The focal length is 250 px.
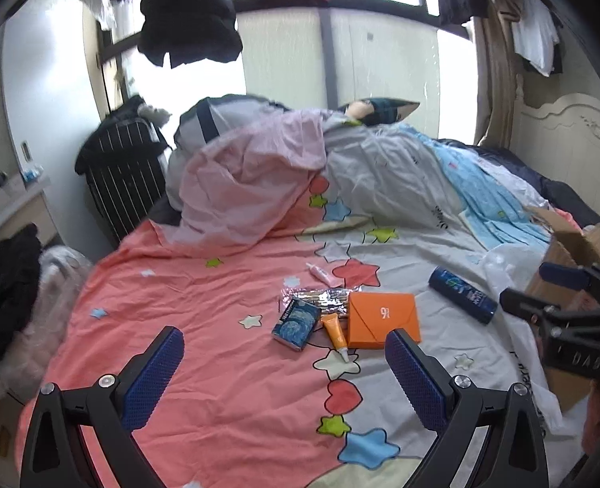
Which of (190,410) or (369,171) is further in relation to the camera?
(369,171)

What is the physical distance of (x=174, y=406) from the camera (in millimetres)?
227

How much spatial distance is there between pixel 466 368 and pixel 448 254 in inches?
9.43

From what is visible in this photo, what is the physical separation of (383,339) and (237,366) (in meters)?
0.190

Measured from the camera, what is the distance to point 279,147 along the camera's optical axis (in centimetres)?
46.5

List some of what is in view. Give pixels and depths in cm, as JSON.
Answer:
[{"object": "blue patterned box", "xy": [296, 323], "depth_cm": 30.8}, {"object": "orange envelope box", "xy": [383, 319], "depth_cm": 30.2}, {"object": "orange tube", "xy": [334, 334], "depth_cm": 30.7}, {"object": "foil packet", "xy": [321, 297], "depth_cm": 36.5}]

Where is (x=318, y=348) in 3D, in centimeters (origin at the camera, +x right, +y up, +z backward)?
(2.6, -13.8, -30.3)

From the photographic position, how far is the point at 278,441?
7.96 inches

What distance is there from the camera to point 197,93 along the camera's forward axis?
1.055 metres

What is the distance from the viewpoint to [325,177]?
528 mm

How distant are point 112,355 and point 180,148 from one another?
53.1cm

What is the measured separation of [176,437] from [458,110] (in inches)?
73.12

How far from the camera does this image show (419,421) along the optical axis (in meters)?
0.204

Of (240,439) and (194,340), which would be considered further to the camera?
(194,340)

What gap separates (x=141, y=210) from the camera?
754 mm

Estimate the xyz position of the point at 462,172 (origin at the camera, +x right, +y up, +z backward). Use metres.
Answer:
(0.486, 0.219, -0.592)

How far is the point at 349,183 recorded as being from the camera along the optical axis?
20.26 inches
